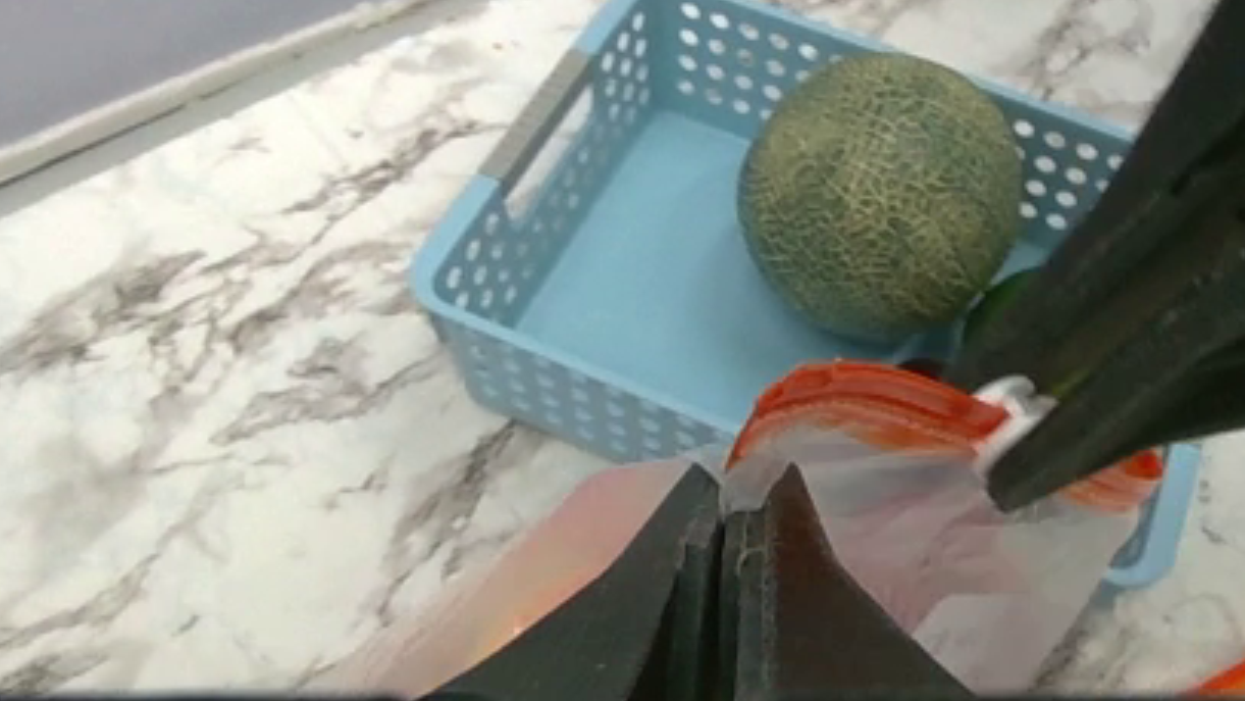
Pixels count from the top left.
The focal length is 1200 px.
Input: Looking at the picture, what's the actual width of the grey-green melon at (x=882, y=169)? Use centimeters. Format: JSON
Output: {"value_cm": 11.3}
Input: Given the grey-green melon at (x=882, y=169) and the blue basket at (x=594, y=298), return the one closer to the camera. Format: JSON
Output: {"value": "grey-green melon"}
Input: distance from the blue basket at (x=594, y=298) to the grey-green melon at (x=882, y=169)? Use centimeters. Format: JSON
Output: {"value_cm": 16.0}
